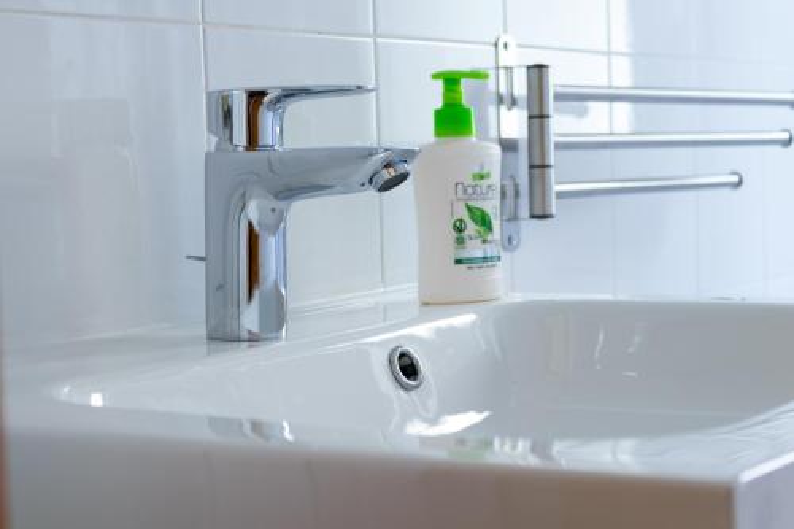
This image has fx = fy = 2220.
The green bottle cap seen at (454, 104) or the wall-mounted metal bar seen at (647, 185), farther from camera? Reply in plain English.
Seen from the camera, of the green bottle cap seen at (454, 104) and the wall-mounted metal bar seen at (647, 185) the further one is the wall-mounted metal bar.
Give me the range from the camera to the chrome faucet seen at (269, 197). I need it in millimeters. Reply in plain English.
Looking through the camera, the chrome faucet seen at (269, 197) is about 1437 mm away.
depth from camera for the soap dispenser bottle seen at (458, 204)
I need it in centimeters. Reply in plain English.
Seen from the camera, the soap dispenser bottle seen at (458, 204) lies at a depth of 160.4 cm.
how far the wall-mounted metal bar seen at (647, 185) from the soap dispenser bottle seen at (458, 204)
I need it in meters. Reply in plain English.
The distance separating the wall-mounted metal bar seen at (647, 185) and the soap dispenser bottle seen at (458, 204) is roughly 0.431 m.
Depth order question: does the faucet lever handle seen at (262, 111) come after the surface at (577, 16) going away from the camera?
nope
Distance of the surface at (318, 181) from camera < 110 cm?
nope
